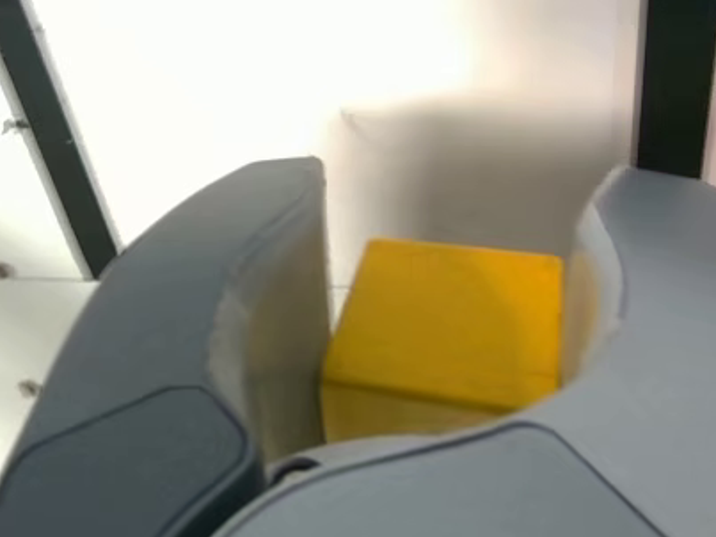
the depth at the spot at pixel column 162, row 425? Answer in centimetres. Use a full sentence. The camera sees the spot at pixel column 162, row 425 at a depth of 7.1 cm.
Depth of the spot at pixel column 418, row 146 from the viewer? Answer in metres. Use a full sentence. The range from the camera to the spot at pixel column 418, row 146 is 0.200 m.
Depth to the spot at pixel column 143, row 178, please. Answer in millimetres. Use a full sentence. Along the camera's viewing axis, the spot at pixel column 143, row 178 is 227 mm out.
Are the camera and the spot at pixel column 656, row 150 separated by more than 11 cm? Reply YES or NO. YES
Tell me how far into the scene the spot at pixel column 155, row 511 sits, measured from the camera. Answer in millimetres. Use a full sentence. From the viewpoint of this photo, the spot at pixel column 155, row 511 is 64 mm away.
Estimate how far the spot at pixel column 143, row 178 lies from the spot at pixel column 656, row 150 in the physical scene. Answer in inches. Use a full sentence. The spot at pixel column 656, row 150 and the spot at pixel column 143, row 178 are 6.1 in apart.
